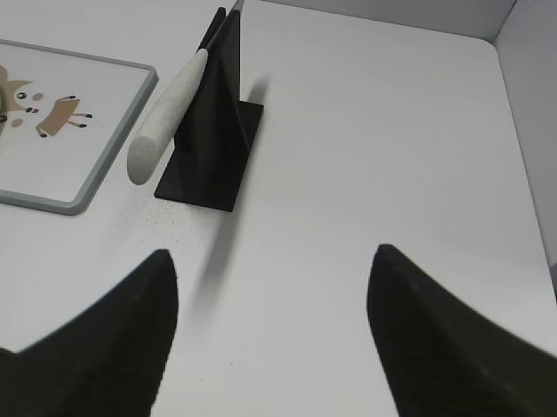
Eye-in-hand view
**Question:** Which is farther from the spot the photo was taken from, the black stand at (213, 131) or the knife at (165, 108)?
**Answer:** The black stand is the more distant one.

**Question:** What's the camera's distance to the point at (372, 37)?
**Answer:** Around 614 mm.

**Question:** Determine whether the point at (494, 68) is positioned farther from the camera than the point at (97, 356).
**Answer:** Yes.

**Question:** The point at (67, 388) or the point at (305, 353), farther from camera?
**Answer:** The point at (305, 353), I'd say.

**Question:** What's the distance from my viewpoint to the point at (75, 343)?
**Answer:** I'd estimate 74 mm.

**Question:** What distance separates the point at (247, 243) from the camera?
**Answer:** Its depth is about 394 mm.

